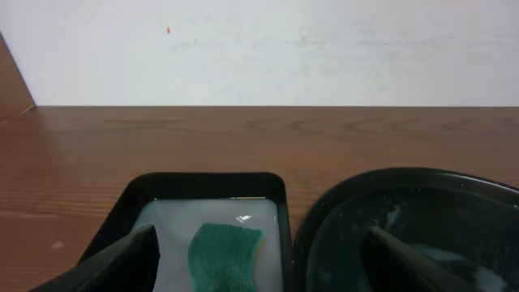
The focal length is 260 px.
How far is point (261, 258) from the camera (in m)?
0.27
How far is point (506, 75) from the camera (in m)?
0.56
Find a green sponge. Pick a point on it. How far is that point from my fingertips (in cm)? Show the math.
Where the fingertips would meet: at (258, 239), depth ≈ 9.5 cm
Green sponge: at (224, 246), depth ≈ 24.9 cm
Ahead = object depth - fingertip depth = 24.9 - 9.5 = 15.4 cm
Right of the fingertips ≈ -3.4 cm
Down from the fingertips ≈ 6.1 cm
Distance = √(ahead² + right² + down²) = √(15.4² + (-3.4)² + 6.1²) = 16.9 cm
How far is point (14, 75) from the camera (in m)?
0.57
